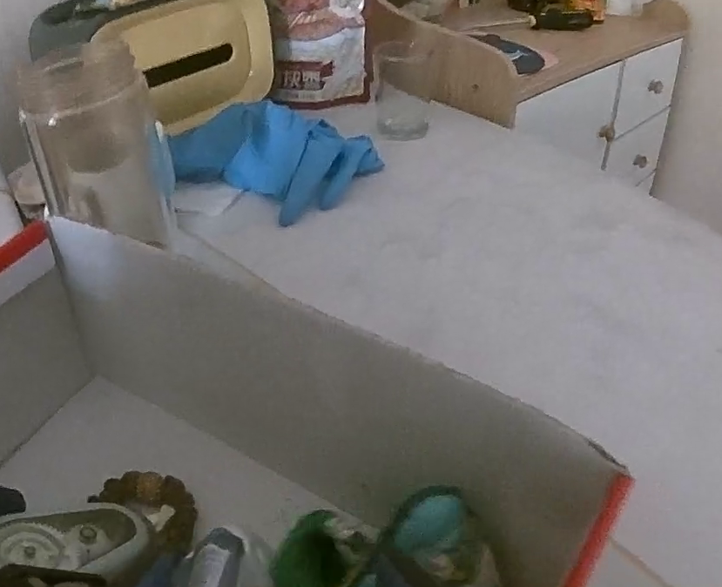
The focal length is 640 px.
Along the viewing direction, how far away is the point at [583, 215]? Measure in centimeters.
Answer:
48.5 centimeters.
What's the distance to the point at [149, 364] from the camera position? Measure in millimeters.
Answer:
307 millimeters.
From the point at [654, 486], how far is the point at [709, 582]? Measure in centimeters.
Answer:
5.8 centimeters.
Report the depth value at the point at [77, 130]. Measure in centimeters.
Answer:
26.9 centimeters.
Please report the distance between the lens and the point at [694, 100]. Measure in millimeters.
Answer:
1000 millimeters.
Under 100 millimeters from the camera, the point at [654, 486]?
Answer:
No.
